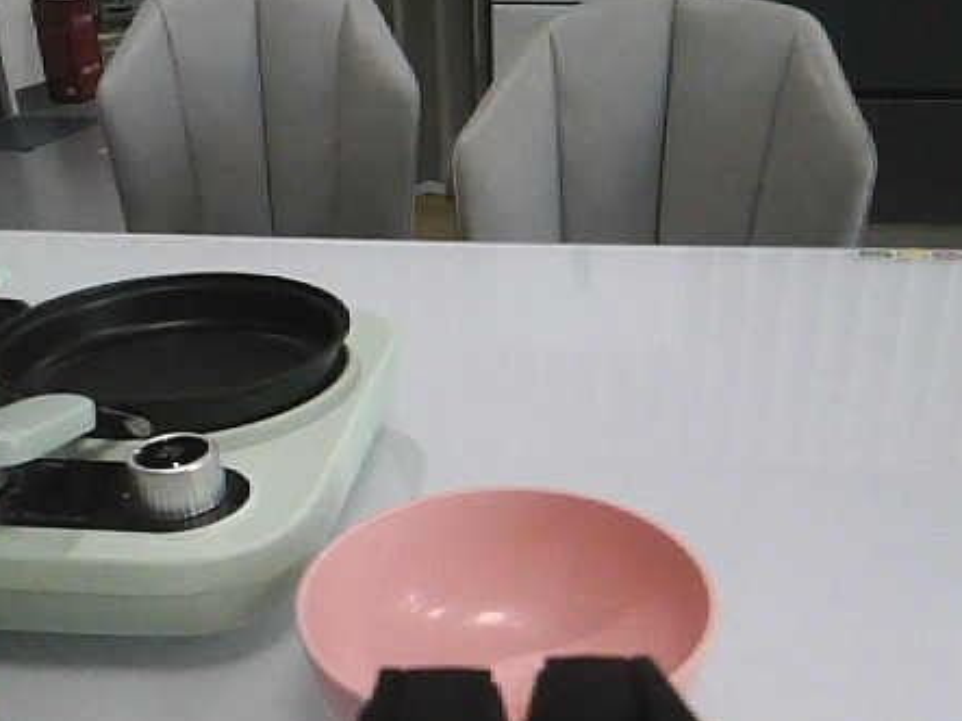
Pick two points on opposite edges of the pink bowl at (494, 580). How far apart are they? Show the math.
Physical span ~ 13.0 cm
Opposite edges: (298, 609), (713, 609)
Span in the image = 713 - 298 = 415 px
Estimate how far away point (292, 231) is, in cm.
179.4
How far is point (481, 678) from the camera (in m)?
0.107
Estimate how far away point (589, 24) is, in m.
1.278
